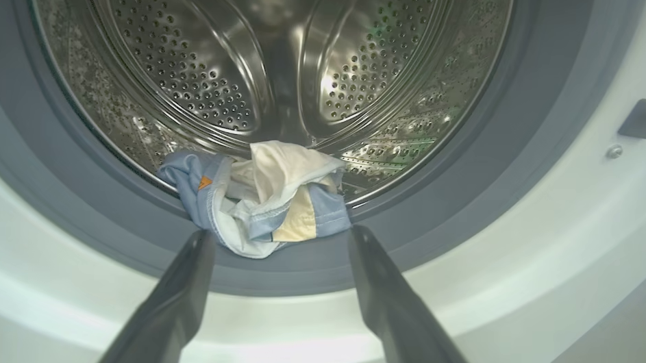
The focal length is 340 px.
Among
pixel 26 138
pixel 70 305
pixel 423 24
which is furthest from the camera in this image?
pixel 423 24

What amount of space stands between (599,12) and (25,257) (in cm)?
35.0

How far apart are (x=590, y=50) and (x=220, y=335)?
30.0 centimetres

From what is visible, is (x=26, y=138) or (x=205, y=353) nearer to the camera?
(x=26, y=138)

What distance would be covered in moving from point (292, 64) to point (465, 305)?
385 mm

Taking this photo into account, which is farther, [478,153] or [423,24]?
[423,24]

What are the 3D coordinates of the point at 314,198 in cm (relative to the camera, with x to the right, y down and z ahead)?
(-0.8, 1.4, 26.8)

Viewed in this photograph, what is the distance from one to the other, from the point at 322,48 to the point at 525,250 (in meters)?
0.38

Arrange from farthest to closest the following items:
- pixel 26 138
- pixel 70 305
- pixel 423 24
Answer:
pixel 423 24
pixel 70 305
pixel 26 138

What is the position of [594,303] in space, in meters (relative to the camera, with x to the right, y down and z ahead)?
(0.210, 0.095, 0.274)

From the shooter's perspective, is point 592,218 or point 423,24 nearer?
point 592,218

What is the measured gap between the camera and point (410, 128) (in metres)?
0.51

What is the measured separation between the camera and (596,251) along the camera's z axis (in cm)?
24.3

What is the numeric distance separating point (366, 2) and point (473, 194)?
352 millimetres

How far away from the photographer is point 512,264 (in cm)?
25.2

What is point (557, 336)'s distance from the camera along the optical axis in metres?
0.30

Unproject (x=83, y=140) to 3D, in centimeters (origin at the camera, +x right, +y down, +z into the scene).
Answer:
(-16.2, -2.8, 21.0)

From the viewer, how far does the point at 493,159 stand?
0.762 ft

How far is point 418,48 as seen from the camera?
0.52m

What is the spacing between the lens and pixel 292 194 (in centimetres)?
24.5

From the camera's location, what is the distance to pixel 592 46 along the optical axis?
0.568ft

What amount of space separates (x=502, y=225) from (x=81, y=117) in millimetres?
299

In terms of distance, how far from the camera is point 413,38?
0.51 metres
